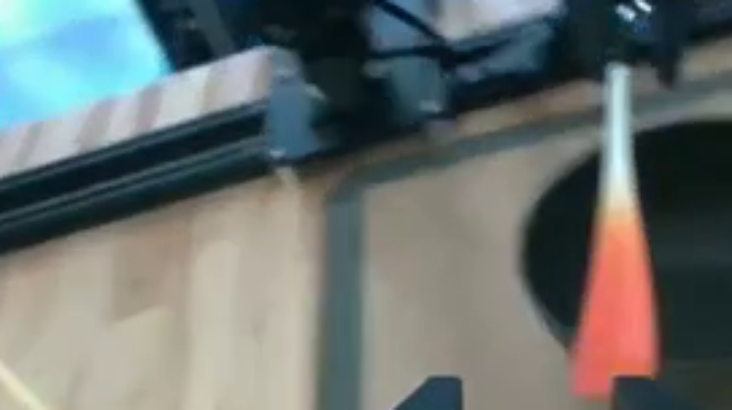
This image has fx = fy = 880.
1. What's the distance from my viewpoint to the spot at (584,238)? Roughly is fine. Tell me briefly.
About 41 centimeters.
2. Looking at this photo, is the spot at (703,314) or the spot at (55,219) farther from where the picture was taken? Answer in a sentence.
The spot at (55,219) lies farther out.
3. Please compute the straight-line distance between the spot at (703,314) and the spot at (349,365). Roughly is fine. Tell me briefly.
approx 18 centimeters
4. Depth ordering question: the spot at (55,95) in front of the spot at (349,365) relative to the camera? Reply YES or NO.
NO.
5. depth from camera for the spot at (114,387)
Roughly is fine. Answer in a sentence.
That's 52 centimeters.
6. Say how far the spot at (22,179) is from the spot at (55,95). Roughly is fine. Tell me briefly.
Estimated: 237 centimeters.
